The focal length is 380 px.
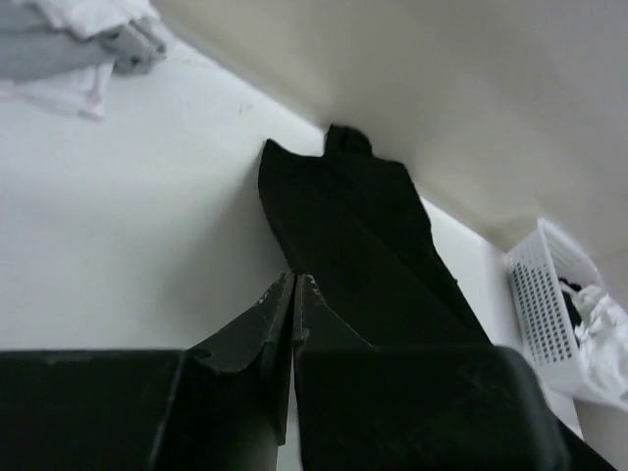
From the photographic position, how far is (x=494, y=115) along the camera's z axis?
2.024ft

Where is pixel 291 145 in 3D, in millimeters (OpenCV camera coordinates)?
(-23, -147, 589)

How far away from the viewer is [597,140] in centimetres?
62.8

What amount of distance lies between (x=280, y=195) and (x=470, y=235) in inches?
18.93

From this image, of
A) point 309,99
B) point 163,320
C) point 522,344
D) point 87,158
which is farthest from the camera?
point 522,344

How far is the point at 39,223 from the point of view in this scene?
339mm

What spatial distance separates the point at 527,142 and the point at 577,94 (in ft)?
0.33

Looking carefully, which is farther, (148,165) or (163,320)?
(148,165)

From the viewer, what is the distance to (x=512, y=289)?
2.599 ft

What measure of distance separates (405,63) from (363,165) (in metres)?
0.17

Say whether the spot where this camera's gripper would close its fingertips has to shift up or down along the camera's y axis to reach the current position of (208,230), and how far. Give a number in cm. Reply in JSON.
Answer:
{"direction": "up", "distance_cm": 2.9}

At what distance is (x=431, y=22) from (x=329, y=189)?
0.27 m

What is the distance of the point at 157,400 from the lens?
0.03 m

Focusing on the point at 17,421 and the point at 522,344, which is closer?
the point at 17,421

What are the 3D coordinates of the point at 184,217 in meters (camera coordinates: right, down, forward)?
(-0.136, -0.026, 0.427)

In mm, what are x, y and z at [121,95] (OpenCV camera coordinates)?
(-219, -171, 447)

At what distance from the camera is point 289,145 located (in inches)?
23.06

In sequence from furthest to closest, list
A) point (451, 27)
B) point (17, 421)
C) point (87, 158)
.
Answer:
point (451, 27), point (87, 158), point (17, 421)

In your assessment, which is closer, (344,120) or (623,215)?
(344,120)

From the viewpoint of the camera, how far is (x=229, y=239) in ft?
1.47

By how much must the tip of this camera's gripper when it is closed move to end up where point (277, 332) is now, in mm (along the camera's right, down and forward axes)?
(-2, 5, -60)

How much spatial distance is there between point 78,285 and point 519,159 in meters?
0.71

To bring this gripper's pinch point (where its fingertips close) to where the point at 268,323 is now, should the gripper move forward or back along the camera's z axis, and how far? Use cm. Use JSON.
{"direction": "back", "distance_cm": 5.6}

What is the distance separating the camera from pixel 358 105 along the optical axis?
639mm

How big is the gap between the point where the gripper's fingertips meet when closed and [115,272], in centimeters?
27.4

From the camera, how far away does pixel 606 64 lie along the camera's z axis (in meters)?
0.53

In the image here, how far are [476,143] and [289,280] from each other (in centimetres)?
64.1
